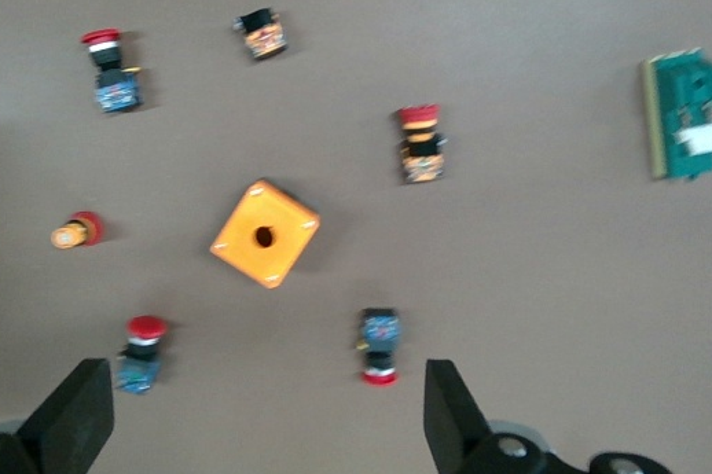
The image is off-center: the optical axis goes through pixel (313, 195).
What translation vector, in inches, points from the camera to the load switch? Axes: x right, y down, z forward.
=> (13.9, -3.1, 19.9)
